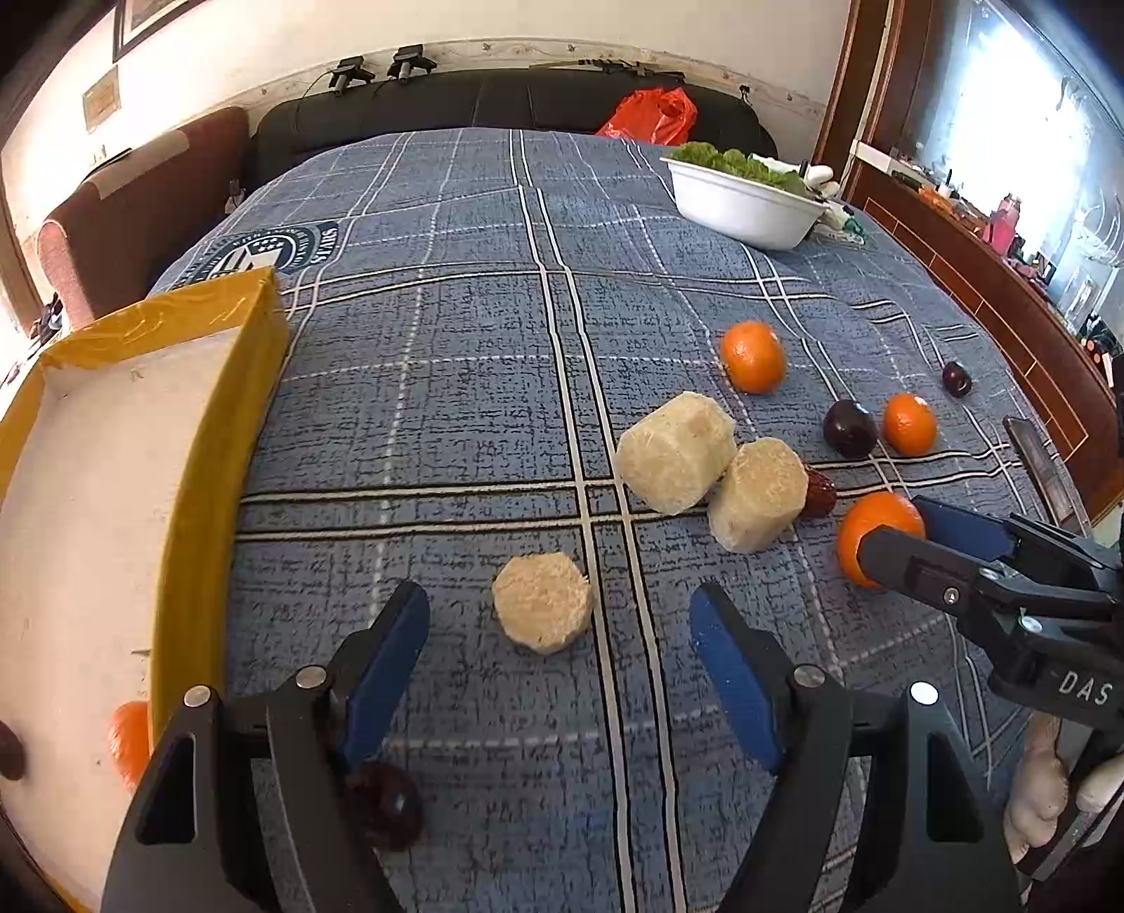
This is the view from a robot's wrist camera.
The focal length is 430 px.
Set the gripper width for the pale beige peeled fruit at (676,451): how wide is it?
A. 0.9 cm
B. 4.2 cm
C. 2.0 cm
B.
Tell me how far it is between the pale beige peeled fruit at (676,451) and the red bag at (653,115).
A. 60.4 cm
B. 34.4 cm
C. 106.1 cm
C.
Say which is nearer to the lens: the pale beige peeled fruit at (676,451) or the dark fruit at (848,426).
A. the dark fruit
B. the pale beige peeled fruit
B.
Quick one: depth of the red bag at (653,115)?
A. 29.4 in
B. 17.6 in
A.
